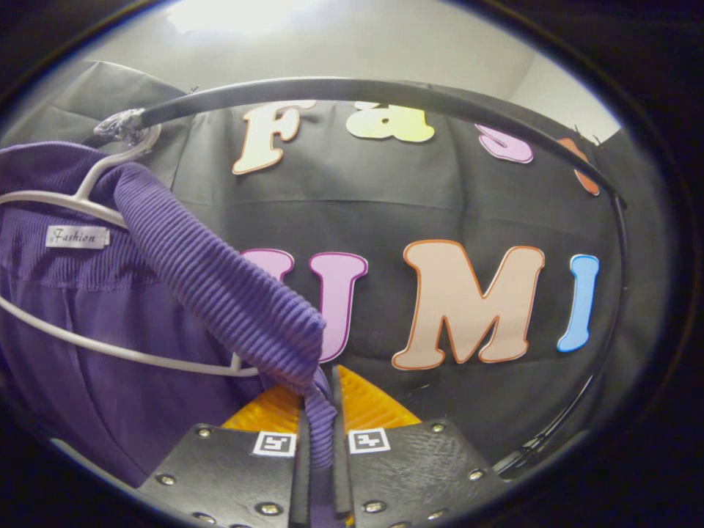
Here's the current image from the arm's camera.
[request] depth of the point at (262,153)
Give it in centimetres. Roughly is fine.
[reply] Approx. 59 centimetres
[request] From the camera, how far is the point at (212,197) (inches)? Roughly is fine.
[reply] Approx. 23 inches
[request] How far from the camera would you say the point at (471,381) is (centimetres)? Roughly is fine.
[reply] Approx. 46 centimetres
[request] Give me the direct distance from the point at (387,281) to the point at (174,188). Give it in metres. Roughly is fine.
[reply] Approx. 0.73 metres
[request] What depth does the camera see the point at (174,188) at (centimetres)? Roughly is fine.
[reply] Approx. 57 centimetres
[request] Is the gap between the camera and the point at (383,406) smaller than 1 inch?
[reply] Nope
